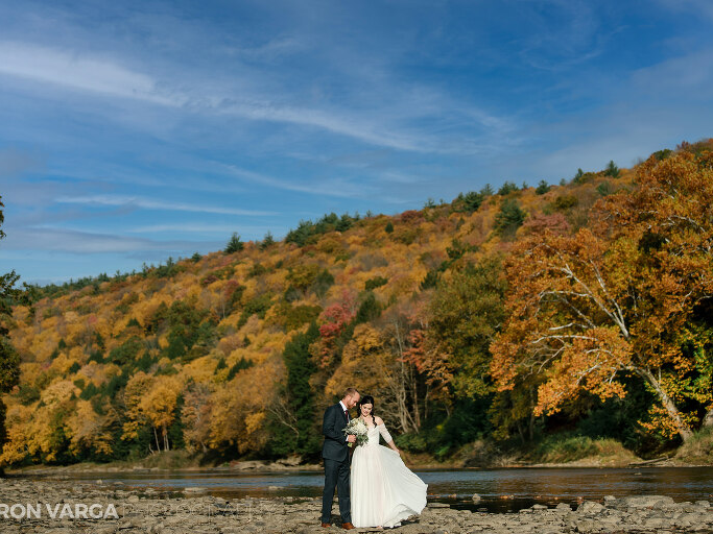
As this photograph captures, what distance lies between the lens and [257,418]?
70160 millimetres

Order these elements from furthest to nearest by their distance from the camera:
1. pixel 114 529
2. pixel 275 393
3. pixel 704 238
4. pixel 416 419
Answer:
pixel 275 393, pixel 416 419, pixel 704 238, pixel 114 529

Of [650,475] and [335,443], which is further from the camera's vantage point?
[650,475]

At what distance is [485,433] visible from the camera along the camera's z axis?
48.1m

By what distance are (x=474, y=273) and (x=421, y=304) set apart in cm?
828

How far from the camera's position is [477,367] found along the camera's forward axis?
47.0 m

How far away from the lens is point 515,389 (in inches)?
1615

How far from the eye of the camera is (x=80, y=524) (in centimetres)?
1425

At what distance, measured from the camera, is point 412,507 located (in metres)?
13.5

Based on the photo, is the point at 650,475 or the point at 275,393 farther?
the point at 275,393

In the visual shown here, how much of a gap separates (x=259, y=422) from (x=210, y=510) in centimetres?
5408

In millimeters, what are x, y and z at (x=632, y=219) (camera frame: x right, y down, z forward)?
(12005, -2067, 31334)

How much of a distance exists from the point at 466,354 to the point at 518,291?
17833 mm

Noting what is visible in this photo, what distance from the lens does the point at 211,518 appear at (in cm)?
1517

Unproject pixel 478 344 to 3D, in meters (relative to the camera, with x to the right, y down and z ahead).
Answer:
(8.13, 5.18, 47.80)

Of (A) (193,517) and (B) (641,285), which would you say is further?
(B) (641,285)

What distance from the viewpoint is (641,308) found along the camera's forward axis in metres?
30.0

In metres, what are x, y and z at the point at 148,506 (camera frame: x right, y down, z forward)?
(-5.43, 6.27, 18.70)

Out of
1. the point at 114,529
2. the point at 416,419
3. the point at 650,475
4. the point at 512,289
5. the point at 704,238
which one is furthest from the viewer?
the point at 416,419

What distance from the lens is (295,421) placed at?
225ft

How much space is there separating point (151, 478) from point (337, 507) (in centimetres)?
3319

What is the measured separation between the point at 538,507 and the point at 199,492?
1512 centimetres

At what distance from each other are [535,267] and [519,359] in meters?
5.88
